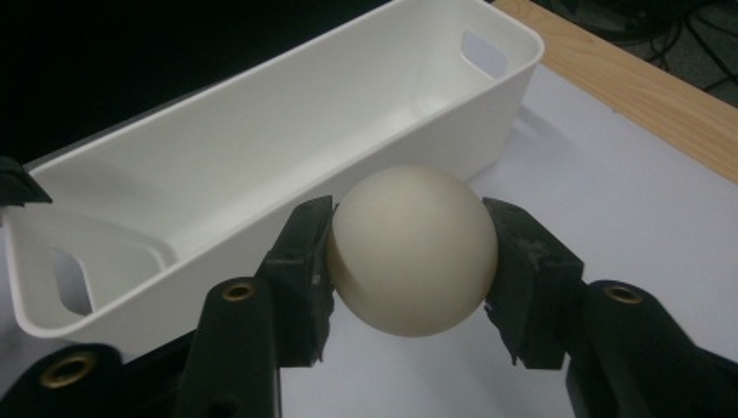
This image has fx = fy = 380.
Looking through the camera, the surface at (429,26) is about 0.26 m away.
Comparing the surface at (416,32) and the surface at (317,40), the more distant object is the surface at (416,32).
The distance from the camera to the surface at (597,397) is 0.06 m.
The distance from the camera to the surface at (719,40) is 1.26 m.
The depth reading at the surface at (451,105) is 0.19 m.
